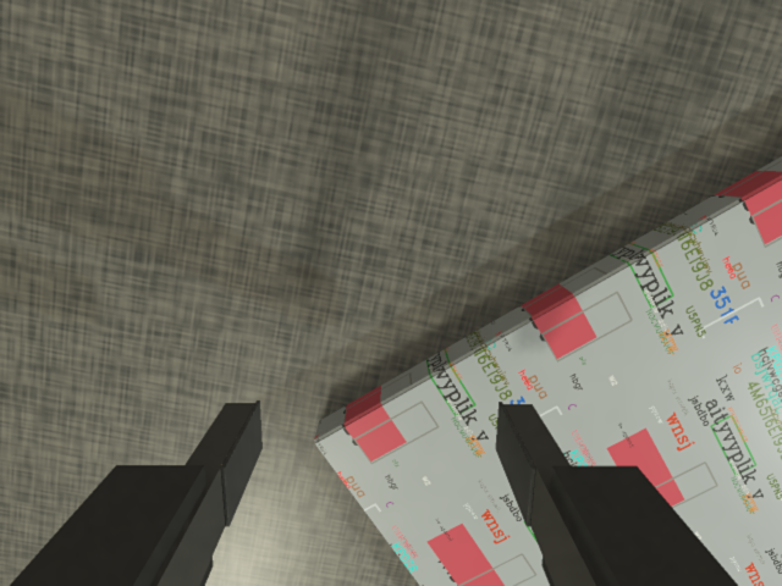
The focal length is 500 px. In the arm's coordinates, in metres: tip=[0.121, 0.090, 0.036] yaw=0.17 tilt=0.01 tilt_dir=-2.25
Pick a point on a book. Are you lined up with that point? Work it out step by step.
Book: at (607, 391)
Spot straight below the gripper: (381, 374)
Error right in the picture ≈ 0.076 m
Error up in the picture ≈ 0.001 m
Picture right, in the arm's axes = (cos(yaw), sin(yaw)) = (cos(0.17), sin(0.17)) = (0.986, 0.169)
Picture up, in the arm's axes = (-sin(yaw), cos(yaw)) = (-0.169, 0.986)
Move = error right * picture right + error up * picture up = 0.076 * (0.986, 0.169) + 0.001 * (-0.169, 0.986) = (0.075, 0.014) m
Goal = tip + move = (0.121, 0.090) + (0.075, 0.014) = (0.196, 0.104) m
Distance to move = sqrt(0.075^2 + 0.014^2) = 0.076 m
Lined up (within 0.02 m)? 0.076 >= 0.02, so no
